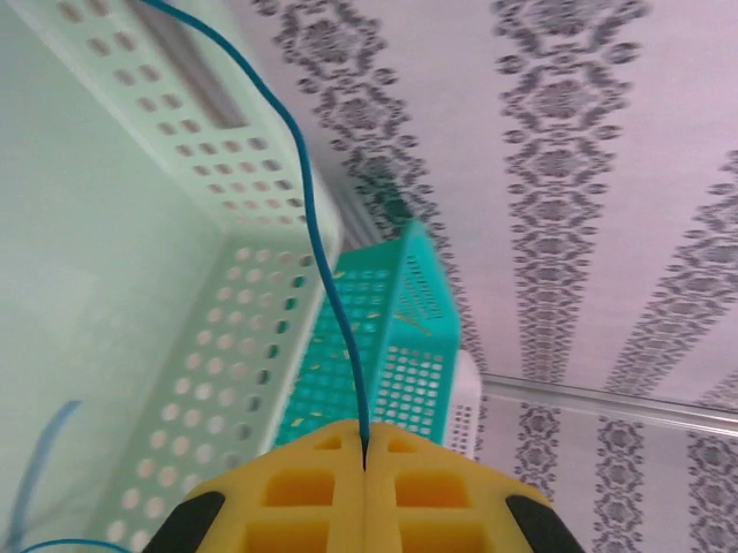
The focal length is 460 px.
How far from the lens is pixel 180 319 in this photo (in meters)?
0.268

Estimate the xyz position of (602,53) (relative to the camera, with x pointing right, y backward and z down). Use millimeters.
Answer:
(129, -239, -121)

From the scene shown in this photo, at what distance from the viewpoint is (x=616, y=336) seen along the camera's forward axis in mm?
582

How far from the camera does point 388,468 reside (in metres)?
0.072

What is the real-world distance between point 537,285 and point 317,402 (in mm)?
271

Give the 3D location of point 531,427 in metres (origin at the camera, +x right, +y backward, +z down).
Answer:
(0.318, -0.847, 0.277)

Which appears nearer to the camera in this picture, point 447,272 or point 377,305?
point 377,305

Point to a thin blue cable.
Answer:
(309, 196)

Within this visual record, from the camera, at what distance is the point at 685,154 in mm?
287

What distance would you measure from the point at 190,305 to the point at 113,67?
0.135m

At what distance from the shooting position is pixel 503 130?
306 mm

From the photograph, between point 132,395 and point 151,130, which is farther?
point 132,395

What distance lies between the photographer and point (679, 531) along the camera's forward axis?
2.335 feet

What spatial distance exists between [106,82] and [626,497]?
907 millimetres

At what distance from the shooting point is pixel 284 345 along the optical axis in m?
0.247

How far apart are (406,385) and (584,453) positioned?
1.564 feet

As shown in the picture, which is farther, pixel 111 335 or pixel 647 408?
pixel 647 408

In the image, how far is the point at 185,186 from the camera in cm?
25.4
